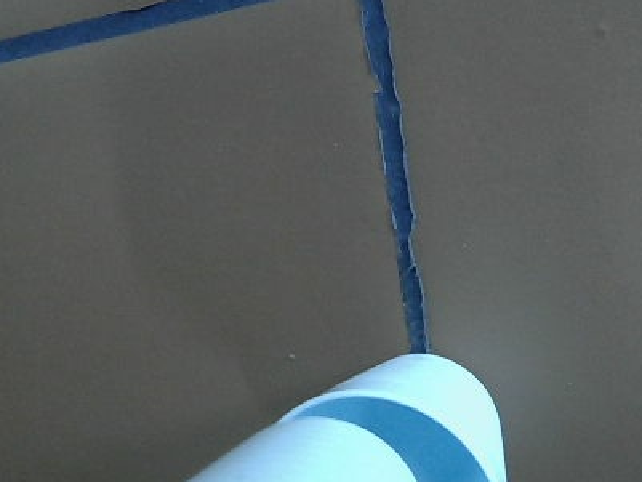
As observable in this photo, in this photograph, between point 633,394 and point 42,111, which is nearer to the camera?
point 633,394

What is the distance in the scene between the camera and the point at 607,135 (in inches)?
9.99

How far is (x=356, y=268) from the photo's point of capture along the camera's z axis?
0.951 feet

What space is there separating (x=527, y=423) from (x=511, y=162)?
9.8cm

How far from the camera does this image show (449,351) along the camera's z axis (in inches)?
11.08

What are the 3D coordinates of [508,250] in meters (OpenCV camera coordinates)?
(0.069, 0.004, 0.270)

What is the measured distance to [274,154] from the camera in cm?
29.6

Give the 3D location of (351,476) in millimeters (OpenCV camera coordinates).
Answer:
(6, 45, 141)

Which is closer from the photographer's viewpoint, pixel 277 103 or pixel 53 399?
pixel 277 103

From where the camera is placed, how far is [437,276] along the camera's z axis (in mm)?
279

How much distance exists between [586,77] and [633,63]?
0.016 meters

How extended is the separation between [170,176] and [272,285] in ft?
0.206

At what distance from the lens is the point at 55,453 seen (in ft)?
1.137

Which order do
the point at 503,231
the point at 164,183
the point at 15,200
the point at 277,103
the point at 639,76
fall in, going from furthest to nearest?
1. the point at 15,200
2. the point at 164,183
3. the point at 277,103
4. the point at 503,231
5. the point at 639,76

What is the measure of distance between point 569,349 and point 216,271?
0.143 meters

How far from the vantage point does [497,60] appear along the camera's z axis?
0.263 meters

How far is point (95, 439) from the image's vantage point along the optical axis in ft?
1.111

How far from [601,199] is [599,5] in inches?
2.66

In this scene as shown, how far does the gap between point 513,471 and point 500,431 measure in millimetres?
20

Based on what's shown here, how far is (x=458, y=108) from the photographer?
27.0 centimetres

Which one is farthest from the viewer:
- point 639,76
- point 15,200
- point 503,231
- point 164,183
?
point 15,200

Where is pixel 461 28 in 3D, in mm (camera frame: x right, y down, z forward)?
(51, -78, 266)

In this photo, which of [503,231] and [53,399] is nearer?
[503,231]
